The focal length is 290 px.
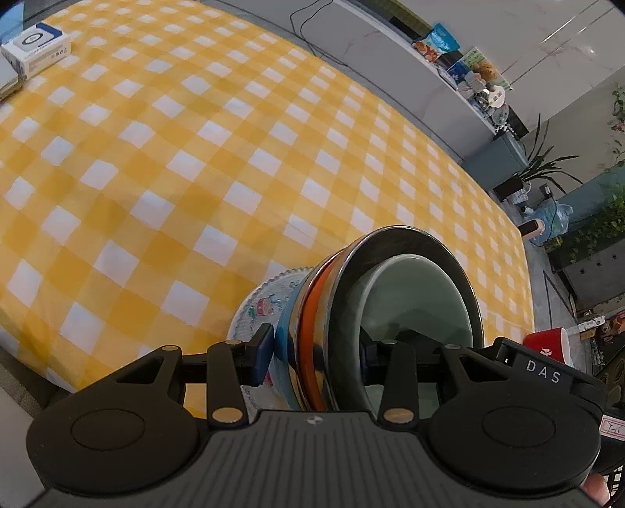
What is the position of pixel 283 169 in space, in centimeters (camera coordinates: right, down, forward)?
(-3.1, -9.3, 28.6)

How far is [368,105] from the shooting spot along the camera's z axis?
1.433 feet

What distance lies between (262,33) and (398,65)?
4.057ft

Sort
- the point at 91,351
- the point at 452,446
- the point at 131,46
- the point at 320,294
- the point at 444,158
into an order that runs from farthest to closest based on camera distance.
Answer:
the point at 444,158 > the point at 131,46 > the point at 91,351 > the point at 320,294 > the point at 452,446

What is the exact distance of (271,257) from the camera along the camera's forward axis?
9.53 inches

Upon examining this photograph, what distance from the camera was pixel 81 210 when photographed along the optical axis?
0.17 m

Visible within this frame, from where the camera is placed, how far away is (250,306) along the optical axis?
8.06 inches

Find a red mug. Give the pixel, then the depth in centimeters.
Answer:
(547, 347), 38.1 centimeters

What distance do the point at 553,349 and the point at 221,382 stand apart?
0.55 metres

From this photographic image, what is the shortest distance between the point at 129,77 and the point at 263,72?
18.4 centimetres

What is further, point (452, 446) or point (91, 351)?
point (91, 351)

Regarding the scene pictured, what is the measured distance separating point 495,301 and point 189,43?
0.62m

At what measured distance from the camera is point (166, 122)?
9.24 inches

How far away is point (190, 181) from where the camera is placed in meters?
0.23

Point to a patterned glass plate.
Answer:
(261, 305)

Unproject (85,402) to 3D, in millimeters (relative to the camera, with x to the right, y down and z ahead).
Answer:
(-59, 36, 51)

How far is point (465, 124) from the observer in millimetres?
1433

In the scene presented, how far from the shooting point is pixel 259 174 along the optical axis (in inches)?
10.56

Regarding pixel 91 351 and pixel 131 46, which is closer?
pixel 91 351
